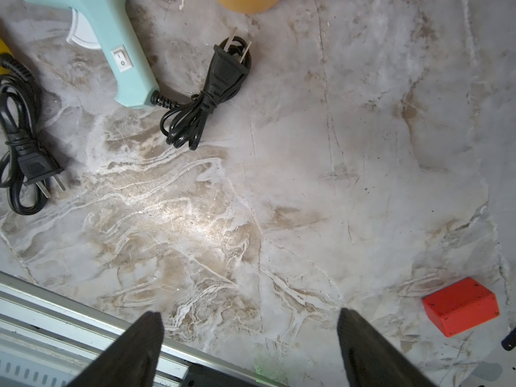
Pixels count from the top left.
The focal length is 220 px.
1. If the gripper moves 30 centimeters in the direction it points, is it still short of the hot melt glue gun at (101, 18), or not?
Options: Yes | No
No
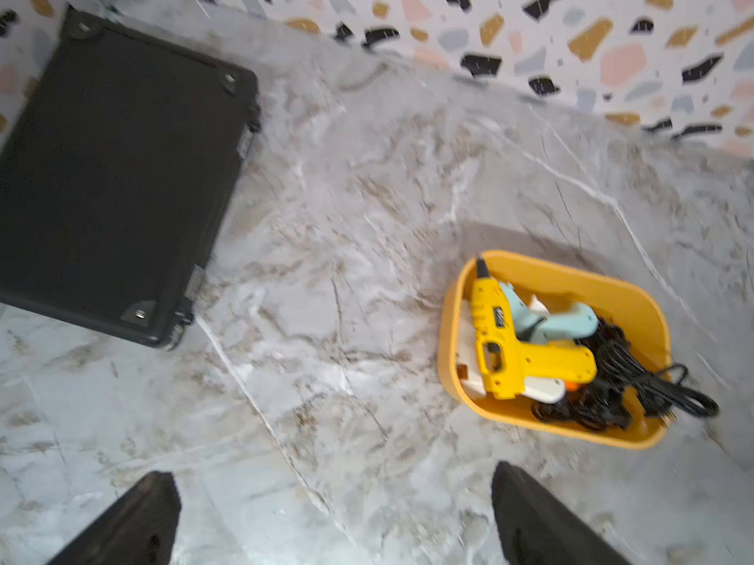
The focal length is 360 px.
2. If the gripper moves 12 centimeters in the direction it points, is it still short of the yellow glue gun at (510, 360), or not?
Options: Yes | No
Yes
